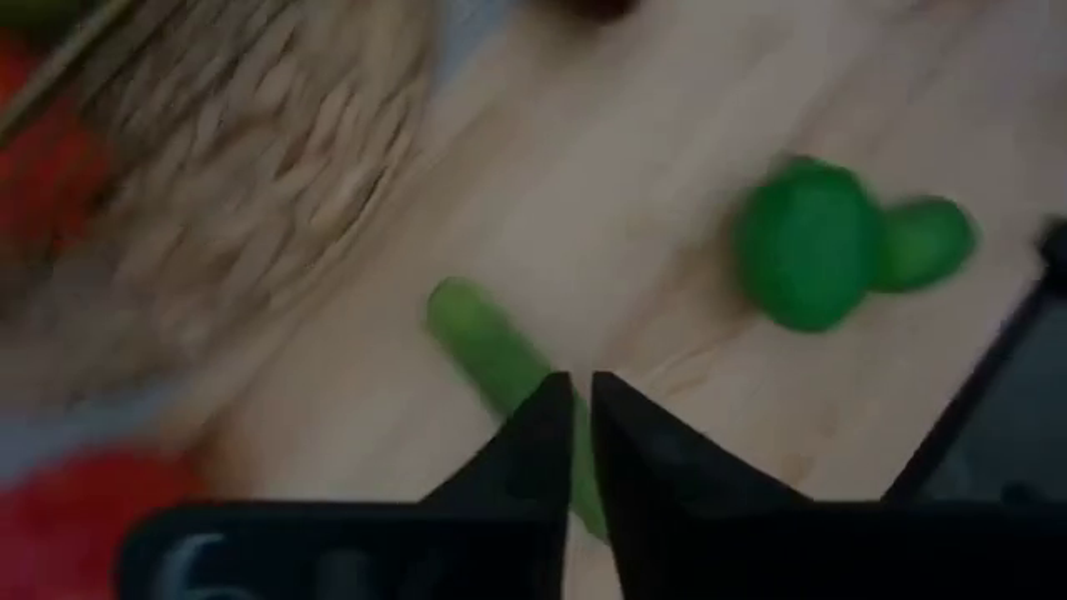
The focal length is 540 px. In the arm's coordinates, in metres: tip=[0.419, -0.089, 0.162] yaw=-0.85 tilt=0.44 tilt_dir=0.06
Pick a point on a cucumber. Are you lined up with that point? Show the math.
Cucumber: pixel (497, 359)
Going straight down, the gripper lands at: (469, 343)
Gap right in the image ≈ 0.013 m
Gap up in the image ≈ -0.008 m
Image right, in the arm's axes = (cos(yaw), sin(yaw)) = (cos(-0.85), sin(-0.85)) = (0.660, -0.751)
Image up, in the arm's axes = (-sin(yaw), cos(yaw)) = (0.751, 0.660)
Move = gap right × image right + gap up × image up = 0.013 × (0.660, -0.751) + (-0.008) × (0.751, 0.660) = (0.003, -0.015) m
New position = tip + move = (0.419, -0.089) + (0.003, -0.015) = (0.422, -0.104) m
Distance to move = √(0.003² + (-0.015)²) = 0.015 m
Lined up (within 0.02 m)? 0.015 < 0.02, so yes
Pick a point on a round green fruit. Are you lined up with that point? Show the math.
Round green fruit: pixel (809, 222)
Going straight down, the gripper lands at: (469, 343)
Gap right in the image ≈ 0.155 m
Gap up in the image ≈ 0.058 m
Image right, in the arm's axes = (cos(yaw), sin(yaw)) = (cos(-0.85), sin(-0.85)) = (0.660, -0.751)
Image up, in the arm's axes = (-sin(yaw), cos(yaw)) = (0.751, 0.660)
Move = gap right × image right + gap up × image up = 0.155 × (0.660, -0.751) + 0.058 × (0.751, 0.660) = (0.146, -0.078) m
New position = tip + move = (0.419, -0.089) + (0.146, -0.078) = (0.565, -0.167) m
Distance to move = √(0.146² + (-0.078)²) = 0.166 m
Lined up (within 0.02 m)? 0.166 ≥ 0.02, so no
